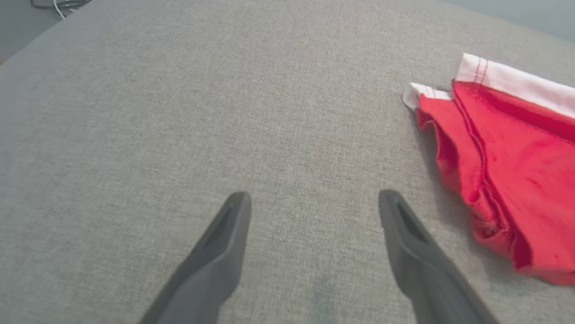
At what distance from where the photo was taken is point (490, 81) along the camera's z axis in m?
0.202

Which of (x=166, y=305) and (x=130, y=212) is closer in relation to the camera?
(x=166, y=305)

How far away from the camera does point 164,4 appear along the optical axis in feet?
0.897

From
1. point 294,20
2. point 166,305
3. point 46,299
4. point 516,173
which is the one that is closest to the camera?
point 166,305

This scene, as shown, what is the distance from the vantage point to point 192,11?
268mm

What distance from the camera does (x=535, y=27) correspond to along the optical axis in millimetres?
637

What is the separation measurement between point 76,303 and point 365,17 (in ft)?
0.961

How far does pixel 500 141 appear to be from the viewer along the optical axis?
186mm

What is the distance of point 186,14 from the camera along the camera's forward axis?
26.4cm

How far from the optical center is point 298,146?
18.4 centimetres

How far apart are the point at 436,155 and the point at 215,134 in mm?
130

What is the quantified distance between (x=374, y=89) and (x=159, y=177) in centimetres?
14.7

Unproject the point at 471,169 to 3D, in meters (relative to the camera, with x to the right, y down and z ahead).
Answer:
(0.095, 0.004, 0.159)

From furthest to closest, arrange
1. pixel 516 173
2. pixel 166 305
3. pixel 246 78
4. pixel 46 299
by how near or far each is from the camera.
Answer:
pixel 246 78
pixel 516 173
pixel 46 299
pixel 166 305

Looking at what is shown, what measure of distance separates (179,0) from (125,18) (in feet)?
0.153

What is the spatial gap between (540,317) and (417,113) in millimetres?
130

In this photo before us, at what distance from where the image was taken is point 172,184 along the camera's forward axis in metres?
0.165

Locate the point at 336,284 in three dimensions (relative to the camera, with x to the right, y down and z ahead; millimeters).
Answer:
(22, 55, 141)

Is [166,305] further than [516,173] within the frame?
No

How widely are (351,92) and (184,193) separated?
12.5 cm

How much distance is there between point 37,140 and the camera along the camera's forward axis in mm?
177

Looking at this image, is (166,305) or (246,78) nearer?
(166,305)

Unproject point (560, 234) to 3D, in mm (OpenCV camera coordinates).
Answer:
(127, 34, 135)
